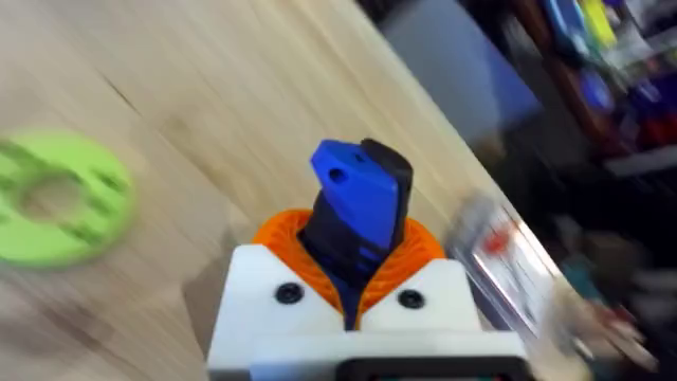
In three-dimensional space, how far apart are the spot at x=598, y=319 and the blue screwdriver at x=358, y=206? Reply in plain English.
From the spot at x=598, y=319 to the blue screwdriver at x=358, y=206 it is 0.580 m.
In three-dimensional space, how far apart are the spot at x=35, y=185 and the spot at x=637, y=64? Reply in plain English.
From the spot at x=35, y=185 to the spot at x=637, y=64 it is 1.650 m.
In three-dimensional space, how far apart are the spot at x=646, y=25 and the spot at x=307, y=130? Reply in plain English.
From the spot at x=646, y=25 to the spot at x=307, y=130 it is 1.665 m.
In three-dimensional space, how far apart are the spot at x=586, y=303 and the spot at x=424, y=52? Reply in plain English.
From the spot at x=586, y=303 to the spot at x=424, y=52 it is 1.054 m.
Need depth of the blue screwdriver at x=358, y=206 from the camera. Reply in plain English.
From where the picture was taken, the blue screwdriver at x=358, y=206 is about 0.163 m away.
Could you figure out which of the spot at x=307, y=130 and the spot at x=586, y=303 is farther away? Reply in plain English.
Looking at the spot at x=307, y=130 and the spot at x=586, y=303, the one further back is the spot at x=586, y=303.
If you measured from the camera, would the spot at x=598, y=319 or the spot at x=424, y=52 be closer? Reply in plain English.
Checking the spot at x=598, y=319 against the spot at x=424, y=52, the one with less depth is the spot at x=598, y=319.
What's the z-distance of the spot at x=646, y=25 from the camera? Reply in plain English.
The distance between the lens and the spot at x=646, y=25 is 1.446 m.
